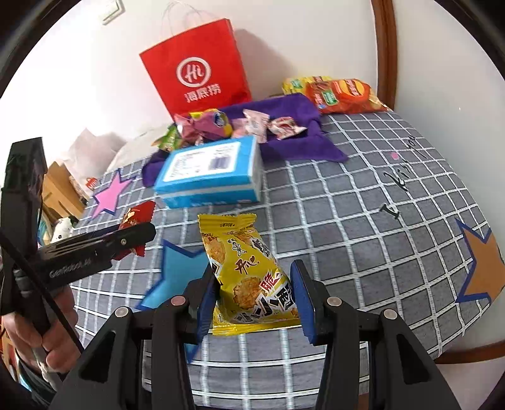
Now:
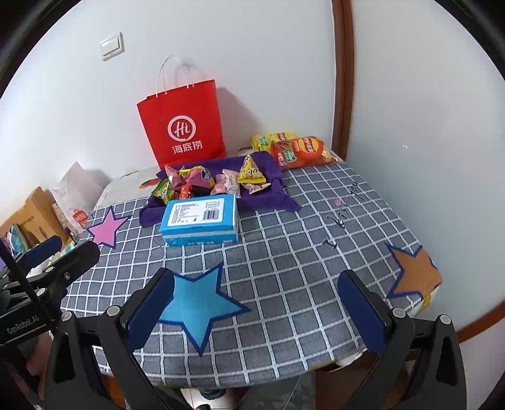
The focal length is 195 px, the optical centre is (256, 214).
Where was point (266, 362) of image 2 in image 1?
[279, 387]
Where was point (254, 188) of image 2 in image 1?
[285, 133]
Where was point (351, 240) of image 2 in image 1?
[416, 208]
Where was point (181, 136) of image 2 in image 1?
[193, 80]
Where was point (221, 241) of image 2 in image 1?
[235, 201]
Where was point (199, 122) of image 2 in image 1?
[214, 63]
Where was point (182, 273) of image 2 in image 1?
[180, 244]
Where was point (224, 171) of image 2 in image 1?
[245, 111]
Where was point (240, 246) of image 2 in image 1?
[261, 207]
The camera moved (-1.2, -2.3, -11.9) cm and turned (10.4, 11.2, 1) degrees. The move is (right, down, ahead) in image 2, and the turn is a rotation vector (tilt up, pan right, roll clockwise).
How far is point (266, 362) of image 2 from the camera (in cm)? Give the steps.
Same point in image 1: (279, 387)
Lens distortion: too large to triangulate
Depth ≈ 21.9 cm
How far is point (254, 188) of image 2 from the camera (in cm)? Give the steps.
Same point in image 1: (285, 133)
Lens distortion: too large to triangulate
Depth ≈ 47.6 cm
